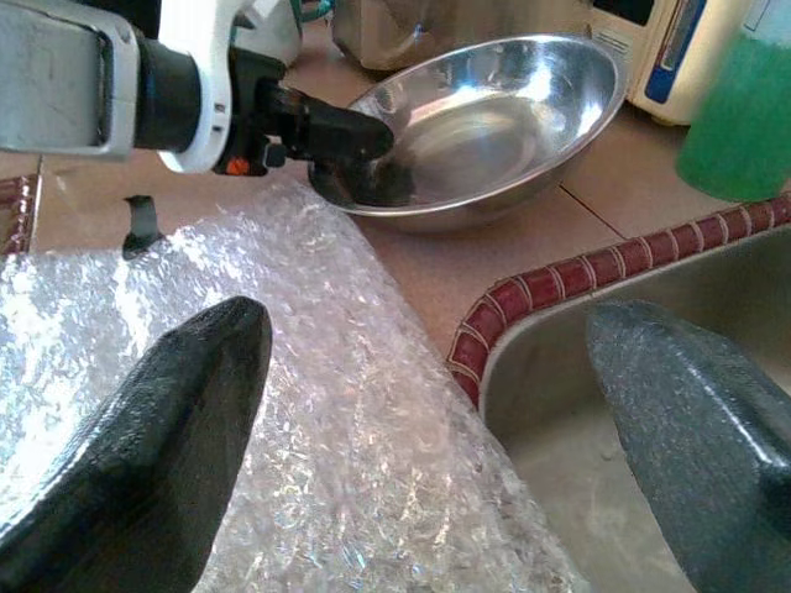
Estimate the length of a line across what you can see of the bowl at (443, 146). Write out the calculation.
Real size ≈ 15.3 cm
Opposite edges: (324, 198), (618, 72)
Size in the image = √((618 − 324)² + (198 − 72)²) = 320 px
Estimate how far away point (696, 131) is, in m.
0.292
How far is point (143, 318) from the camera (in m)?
0.194
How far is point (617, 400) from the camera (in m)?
0.088
